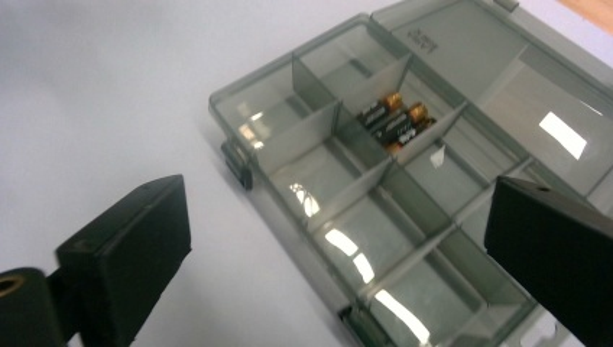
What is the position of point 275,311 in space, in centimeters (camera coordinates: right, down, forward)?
(-1.8, 8.1, 18.2)

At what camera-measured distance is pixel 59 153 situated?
22.3cm

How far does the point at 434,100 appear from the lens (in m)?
0.239

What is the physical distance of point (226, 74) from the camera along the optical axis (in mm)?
252

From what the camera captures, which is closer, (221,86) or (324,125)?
(324,125)

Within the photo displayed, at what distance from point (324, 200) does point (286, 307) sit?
6.9 centimetres

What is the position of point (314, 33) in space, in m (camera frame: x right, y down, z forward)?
(0.007, -0.119, 0.269)

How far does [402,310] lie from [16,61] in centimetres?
34.7

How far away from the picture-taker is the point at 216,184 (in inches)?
8.43

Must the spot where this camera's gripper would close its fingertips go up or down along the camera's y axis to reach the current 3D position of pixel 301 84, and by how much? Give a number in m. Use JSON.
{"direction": "up", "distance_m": 0.069}

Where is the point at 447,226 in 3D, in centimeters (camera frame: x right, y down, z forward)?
(7.3, 2.8, 16.3)

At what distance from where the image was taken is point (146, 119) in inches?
9.25

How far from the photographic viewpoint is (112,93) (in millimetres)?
244

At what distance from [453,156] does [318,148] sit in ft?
0.312

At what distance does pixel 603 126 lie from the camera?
0.233 m

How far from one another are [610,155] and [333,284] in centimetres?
21.9

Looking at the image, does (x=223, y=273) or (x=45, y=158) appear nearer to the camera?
(x=223, y=273)

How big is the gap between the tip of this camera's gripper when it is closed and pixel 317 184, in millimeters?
100

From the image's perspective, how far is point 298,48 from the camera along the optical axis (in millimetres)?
212

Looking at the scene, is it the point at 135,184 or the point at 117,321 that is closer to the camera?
the point at 117,321

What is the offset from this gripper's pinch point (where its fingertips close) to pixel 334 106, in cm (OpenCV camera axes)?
(0.9, -4.7, 8.0)

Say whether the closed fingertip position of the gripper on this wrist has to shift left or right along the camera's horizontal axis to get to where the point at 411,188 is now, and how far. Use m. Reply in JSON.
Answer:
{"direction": "right", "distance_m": 0.051}

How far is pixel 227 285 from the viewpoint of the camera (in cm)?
18.8

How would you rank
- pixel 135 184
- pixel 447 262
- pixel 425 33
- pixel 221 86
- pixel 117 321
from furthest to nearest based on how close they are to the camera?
1. pixel 425 33
2. pixel 221 86
3. pixel 135 184
4. pixel 447 262
5. pixel 117 321

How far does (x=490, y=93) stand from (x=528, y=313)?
0.548ft

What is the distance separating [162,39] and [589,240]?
0.300 meters

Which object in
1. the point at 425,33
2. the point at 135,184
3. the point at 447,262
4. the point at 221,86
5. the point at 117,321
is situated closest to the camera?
the point at 117,321
